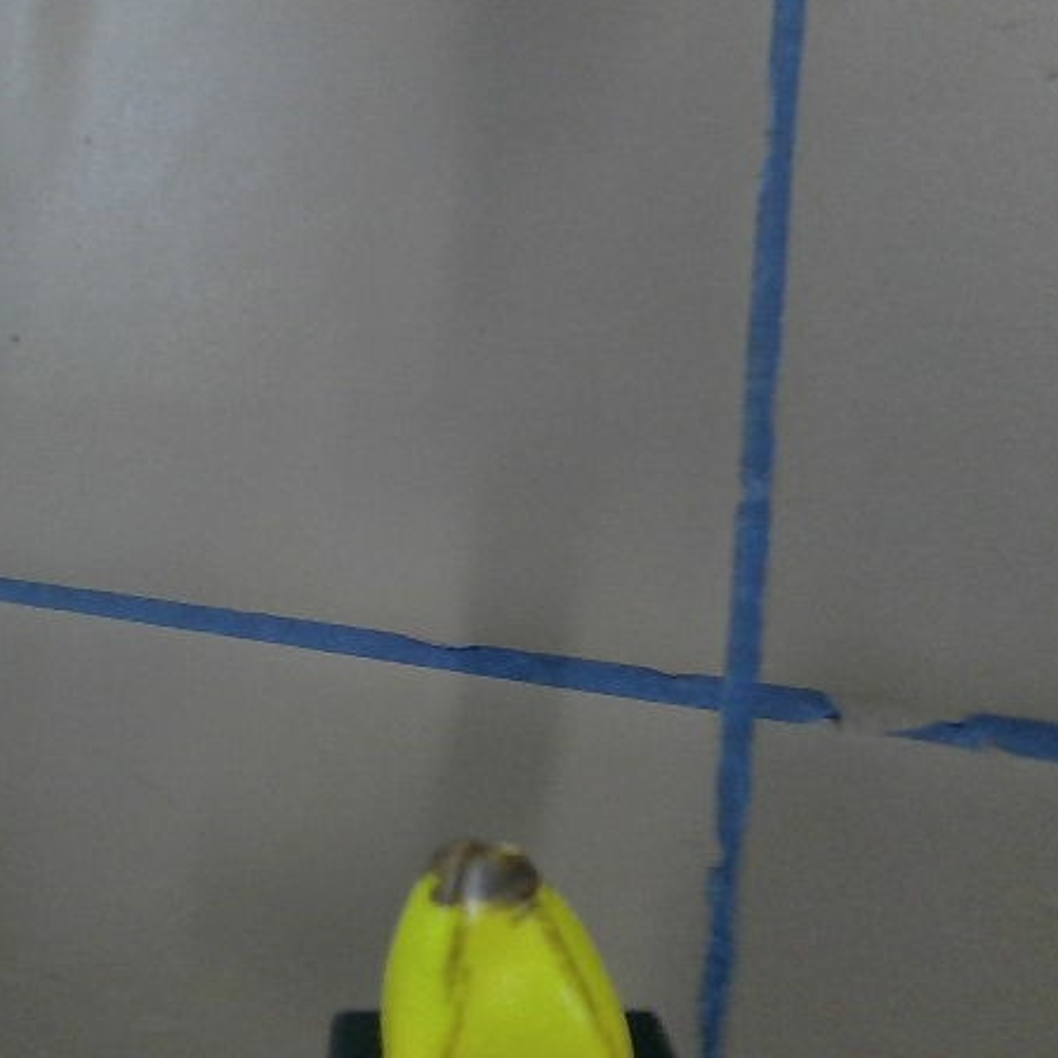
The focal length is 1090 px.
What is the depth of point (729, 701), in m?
0.32
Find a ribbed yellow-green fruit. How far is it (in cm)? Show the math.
Position in the image: (496, 974)
Edge pixels: (389, 949), (597, 949)
Size in pixels = 597 − 389 = 208 px
True size ≈ 2.5 cm
Depth = focal length × true size / size in pixels = 1090 × 2.5 / 208 = 13.1 cm
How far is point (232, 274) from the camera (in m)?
0.44
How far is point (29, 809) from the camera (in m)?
0.43
